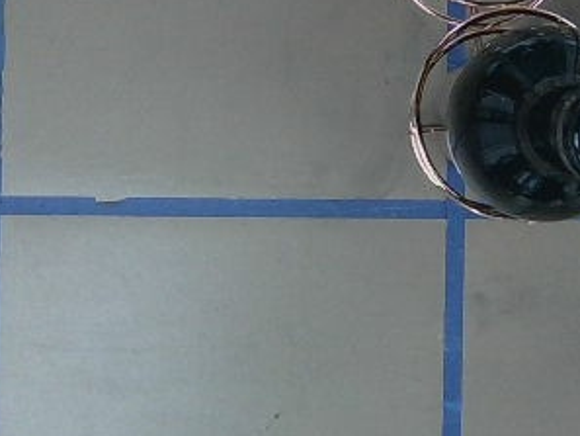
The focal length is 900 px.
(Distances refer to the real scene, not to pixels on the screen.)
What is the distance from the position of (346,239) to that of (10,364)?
7.39 inches

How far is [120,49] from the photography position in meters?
0.488

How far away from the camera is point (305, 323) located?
48.7cm

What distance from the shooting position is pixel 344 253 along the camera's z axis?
18.98 inches

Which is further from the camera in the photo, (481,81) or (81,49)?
(81,49)

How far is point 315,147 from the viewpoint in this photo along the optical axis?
1.574 feet

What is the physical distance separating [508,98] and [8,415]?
0.331 m

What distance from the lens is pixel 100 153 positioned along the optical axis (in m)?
0.493

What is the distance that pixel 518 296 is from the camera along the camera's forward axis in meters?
0.473

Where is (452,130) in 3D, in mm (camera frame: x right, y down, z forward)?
(64, -35, 353)

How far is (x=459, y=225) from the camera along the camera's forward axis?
0.473 m

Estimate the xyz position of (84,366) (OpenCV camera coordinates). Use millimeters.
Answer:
(-106, 77, 502)

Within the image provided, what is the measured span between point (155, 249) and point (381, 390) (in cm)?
14.1

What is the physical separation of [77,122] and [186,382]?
0.487 feet

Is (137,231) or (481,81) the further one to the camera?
(137,231)

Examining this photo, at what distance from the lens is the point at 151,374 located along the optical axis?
0.499 meters

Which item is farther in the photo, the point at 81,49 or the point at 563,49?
the point at 81,49

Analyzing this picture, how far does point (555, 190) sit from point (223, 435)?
255mm

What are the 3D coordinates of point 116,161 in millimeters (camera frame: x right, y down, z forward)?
(-91, -30, 493)

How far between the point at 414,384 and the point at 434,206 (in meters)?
0.095

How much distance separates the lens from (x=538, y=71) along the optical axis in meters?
0.308
